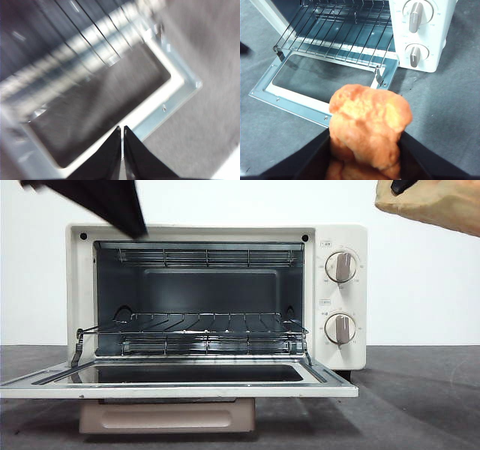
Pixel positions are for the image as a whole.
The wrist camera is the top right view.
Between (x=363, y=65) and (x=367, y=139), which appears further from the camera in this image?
(x=363, y=65)

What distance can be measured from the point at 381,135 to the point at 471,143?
0.770 feet

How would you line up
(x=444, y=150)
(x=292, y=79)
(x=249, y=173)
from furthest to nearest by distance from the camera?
(x=292, y=79)
(x=249, y=173)
(x=444, y=150)

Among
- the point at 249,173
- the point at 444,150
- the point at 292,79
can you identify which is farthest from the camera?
the point at 292,79

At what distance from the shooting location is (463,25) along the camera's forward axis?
14.52 inches

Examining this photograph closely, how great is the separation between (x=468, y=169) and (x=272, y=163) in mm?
339

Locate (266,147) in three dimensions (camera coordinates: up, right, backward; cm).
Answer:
(-12.0, -19.8, -34.9)

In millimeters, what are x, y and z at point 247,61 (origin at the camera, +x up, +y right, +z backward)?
(84, -345, -508)

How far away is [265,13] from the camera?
1.194 feet

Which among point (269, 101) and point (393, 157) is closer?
point (393, 157)

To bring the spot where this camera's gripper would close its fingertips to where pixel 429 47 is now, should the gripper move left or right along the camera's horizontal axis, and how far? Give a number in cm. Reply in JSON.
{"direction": "right", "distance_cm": 9.9}

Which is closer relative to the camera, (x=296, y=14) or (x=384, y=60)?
(x=384, y=60)

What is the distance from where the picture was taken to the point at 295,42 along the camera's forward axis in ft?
1.43

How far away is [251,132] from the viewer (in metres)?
0.38

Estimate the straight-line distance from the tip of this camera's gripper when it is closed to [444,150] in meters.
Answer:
0.20

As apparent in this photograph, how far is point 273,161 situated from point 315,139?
0.30 m

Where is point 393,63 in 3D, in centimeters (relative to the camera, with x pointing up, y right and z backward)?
(5.0, 5.8, -32.1)

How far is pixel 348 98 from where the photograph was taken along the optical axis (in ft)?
0.34

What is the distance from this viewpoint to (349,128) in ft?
0.30

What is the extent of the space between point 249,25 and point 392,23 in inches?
23.27

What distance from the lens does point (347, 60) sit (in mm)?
381

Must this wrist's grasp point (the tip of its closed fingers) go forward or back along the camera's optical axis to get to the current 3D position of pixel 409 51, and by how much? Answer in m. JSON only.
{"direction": "forward", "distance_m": 0.152}

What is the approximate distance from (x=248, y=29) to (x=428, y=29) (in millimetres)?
627

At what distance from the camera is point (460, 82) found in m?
0.31

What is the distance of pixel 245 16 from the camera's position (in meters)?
0.65

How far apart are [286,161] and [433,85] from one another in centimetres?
29.9

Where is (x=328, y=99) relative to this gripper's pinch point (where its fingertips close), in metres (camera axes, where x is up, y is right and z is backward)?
(0.009, -0.075, -0.243)
